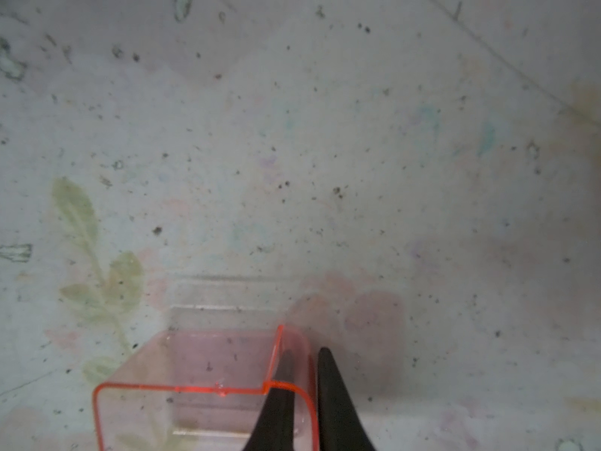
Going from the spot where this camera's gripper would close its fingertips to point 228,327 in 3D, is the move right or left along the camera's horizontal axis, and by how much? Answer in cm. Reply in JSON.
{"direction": "left", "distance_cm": 2.9}

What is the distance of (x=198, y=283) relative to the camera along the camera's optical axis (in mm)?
97

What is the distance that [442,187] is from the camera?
0.086 m

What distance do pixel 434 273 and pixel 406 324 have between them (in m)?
0.021

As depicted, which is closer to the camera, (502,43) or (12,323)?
(502,43)

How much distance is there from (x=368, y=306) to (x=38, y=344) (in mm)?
133

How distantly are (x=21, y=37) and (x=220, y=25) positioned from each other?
0.222 ft

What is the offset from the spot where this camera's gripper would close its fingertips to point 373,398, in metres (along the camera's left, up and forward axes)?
(-0.028, -0.015, 0.005)

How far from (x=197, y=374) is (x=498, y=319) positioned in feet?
0.386

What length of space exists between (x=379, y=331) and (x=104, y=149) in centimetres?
11.8

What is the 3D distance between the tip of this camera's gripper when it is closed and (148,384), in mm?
65

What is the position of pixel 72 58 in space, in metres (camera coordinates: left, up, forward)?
(0.077, 0.053, 0.085)

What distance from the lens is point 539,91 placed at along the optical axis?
0.080 meters

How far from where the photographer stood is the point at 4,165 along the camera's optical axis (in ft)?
0.303

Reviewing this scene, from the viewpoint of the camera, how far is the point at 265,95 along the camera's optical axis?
3.31 inches

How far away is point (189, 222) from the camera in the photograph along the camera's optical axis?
9.3 cm

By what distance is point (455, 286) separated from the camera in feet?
0.302

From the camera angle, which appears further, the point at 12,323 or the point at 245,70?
the point at 12,323

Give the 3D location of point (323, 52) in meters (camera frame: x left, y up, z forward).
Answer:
(-0.008, 0.052, 0.081)

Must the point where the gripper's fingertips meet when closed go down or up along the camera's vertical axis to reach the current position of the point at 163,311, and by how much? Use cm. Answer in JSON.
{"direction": "up", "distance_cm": 1.8}

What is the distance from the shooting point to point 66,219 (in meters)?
0.095

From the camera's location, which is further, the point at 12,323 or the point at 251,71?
the point at 12,323

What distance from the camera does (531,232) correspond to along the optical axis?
0.287 feet

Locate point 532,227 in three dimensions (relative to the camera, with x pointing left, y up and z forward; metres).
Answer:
(-0.081, -0.001, 0.087)

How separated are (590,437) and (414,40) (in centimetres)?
15.6
